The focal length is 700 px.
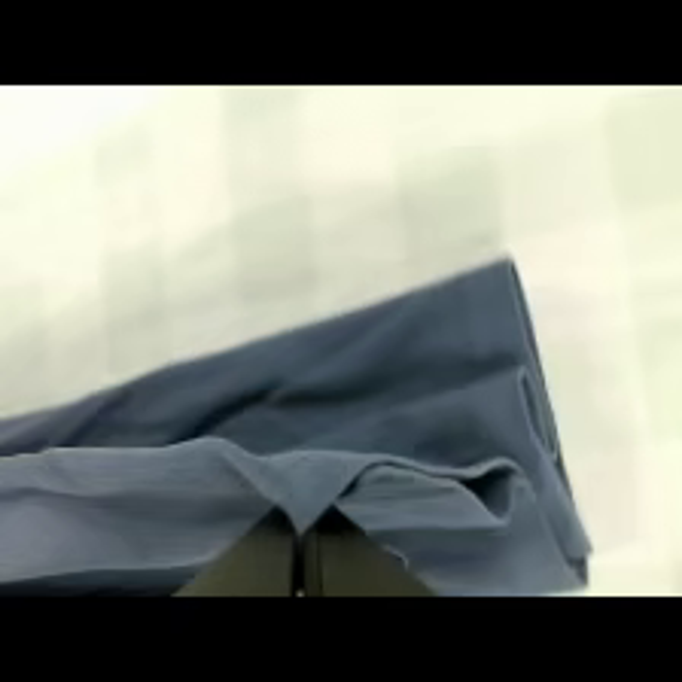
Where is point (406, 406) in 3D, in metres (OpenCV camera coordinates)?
(0.043, 0.010, 0.271)

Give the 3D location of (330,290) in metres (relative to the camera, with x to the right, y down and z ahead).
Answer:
(0.015, -0.038, 0.295)

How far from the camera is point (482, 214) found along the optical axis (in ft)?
0.882

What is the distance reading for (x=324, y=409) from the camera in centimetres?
28.6

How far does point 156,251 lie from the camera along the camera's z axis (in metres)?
0.337

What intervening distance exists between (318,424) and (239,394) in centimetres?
4.1

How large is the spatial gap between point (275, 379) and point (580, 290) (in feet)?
0.408

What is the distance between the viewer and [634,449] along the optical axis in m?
0.241

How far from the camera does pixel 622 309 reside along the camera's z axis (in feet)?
0.806

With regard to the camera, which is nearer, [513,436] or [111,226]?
[513,436]

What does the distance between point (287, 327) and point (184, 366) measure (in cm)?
5.5

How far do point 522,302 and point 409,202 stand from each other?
62 millimetres

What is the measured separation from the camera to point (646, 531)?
0.780ft

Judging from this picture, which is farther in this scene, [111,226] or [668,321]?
[111,226]

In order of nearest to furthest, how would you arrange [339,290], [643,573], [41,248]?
[643,573] → [339,290] → [41,248]

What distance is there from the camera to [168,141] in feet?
1.102

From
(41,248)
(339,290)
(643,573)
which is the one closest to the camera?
(643,573)

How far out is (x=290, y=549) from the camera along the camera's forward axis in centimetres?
15.9

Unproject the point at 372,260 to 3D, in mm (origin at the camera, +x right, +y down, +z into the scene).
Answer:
(32, -49, 287)

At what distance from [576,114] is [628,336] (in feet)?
0.275

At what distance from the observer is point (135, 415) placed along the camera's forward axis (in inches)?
13.03

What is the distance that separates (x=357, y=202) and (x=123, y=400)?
0.145 m

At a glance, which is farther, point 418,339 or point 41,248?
point 41,248
